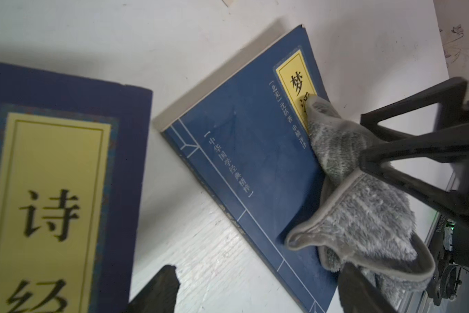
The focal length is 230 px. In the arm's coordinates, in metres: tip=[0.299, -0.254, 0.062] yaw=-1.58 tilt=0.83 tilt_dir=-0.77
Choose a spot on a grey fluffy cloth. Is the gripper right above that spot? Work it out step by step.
Grey fluffy cloth: pixel (360, 227)
Going straight down, the gripper lands at: (203, 240)
Gap right in the image ≈ 0.118 m
Gap up in the image ≈ -0.003 m
Image right, in the arm's axes = (cos(yaw), sin(yaw)) = (cos(-1.58), sin(-1.58)) = (-0.009, -1.000)
Image up, in the arm's axes = (-sin(yaw), cos(yaw)) = (1.000, -0.009)
Move = gap right * image right + gap up * image up = 0.118 * (-0.009, -1.000) + (-0.003) * (1.000, -0.009) = (-0.004, -0.118) m
Goal = tip + move = (0.299, -0.254) + (-0.004, -0.118) = (0.295, -0.372) m
Length of the move = sqrt((-0.004)^2 + (-0.118)^2) = 0.118 m
Lined up (within 0.02 m)? 0.118 >= 0.02, so no
